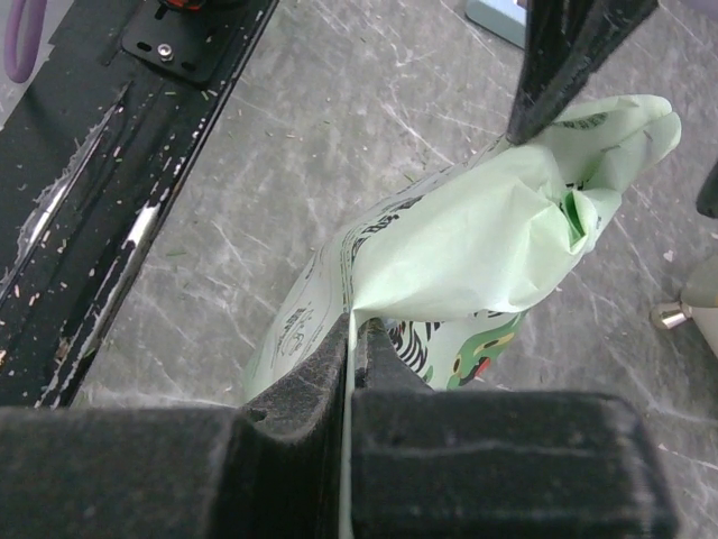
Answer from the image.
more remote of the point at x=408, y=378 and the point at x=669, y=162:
The point at x=669, y=162.
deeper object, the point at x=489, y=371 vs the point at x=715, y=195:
The point at x=489, y=371.
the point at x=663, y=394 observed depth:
42.5 cm.
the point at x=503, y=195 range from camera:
13.7 cm.
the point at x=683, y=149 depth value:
49.9 cm.
